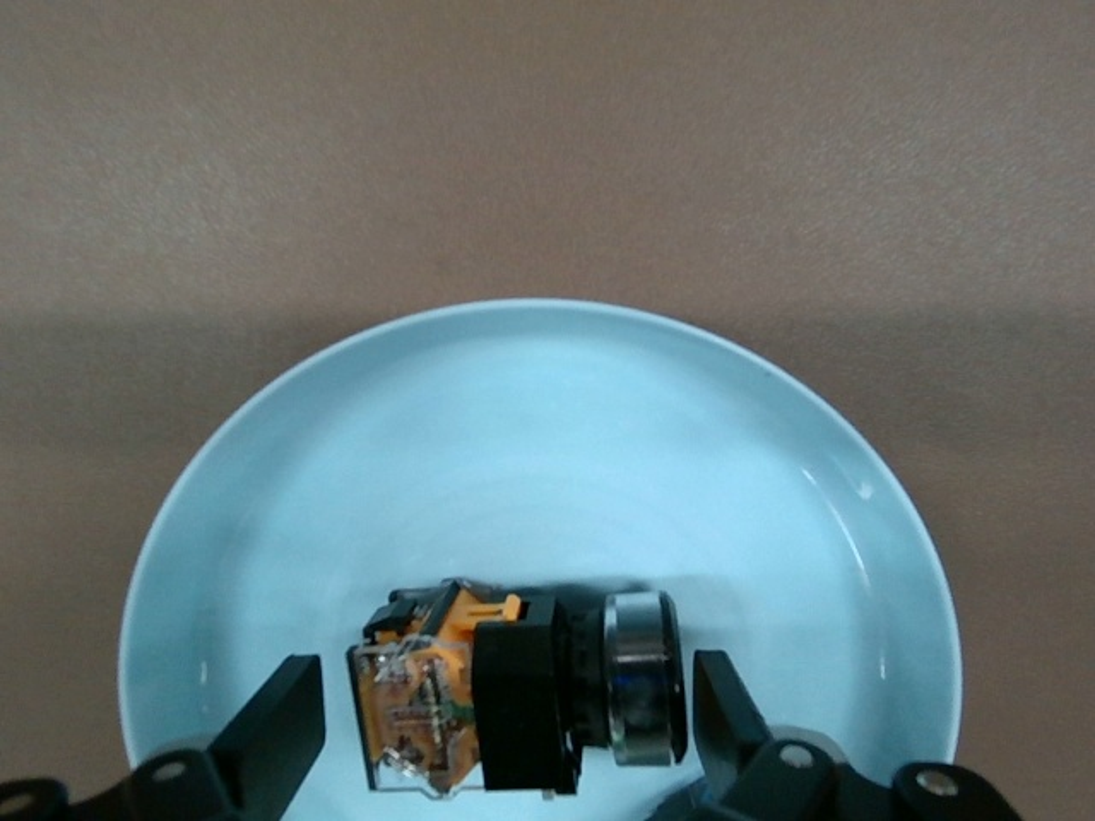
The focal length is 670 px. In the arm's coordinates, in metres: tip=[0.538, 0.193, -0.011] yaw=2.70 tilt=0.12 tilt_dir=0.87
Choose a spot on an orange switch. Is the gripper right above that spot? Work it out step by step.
Orange switch: pixel (514, 686)
Where the gripper would land: (511, 668)
Error right in the picture ≈ 0.004 m
Error up in the picture ≈ 0.014 m (measured in the arm's xy plane; from this camera angle, the point appears below the landing spot)
Picture right, in the arm's axes = (cos(yaw), sin(yaw)) = (cos(2.70), sin(2.70)) = (-0.904, 0.427)
Picture up, in the arm's axes = (-sin(yaw), cos(yaw)) = (-0.427, -0.904)
Move = error right × picture right + error up × picture up = 0.004 × (-0.904, 0.427) + 0.014 × (-0.427, -0.904) = (-0.010, -0.011) m
Target = tip + move = (0.538, 0.193) + (-0.010, -0.011) = (0.528, 0.182) m
Length of the move = √((-0.010)² + (-0.011)²) = 0.015 m
Lined up (within 0.02 m)? 0.015 < 0.02, so yes
